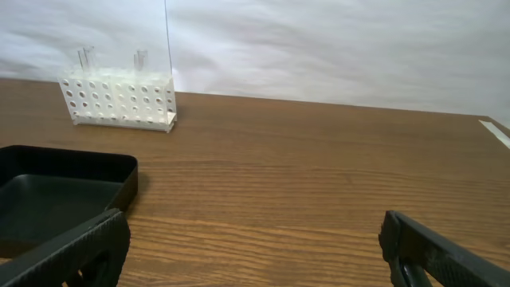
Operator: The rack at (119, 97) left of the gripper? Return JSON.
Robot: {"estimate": true}
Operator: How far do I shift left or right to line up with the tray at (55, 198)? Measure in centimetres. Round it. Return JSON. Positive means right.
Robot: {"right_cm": -25}
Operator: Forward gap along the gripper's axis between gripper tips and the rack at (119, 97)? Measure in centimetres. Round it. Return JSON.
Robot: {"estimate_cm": 35}
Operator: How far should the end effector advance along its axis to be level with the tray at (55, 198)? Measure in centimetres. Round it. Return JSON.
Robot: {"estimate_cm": 17}
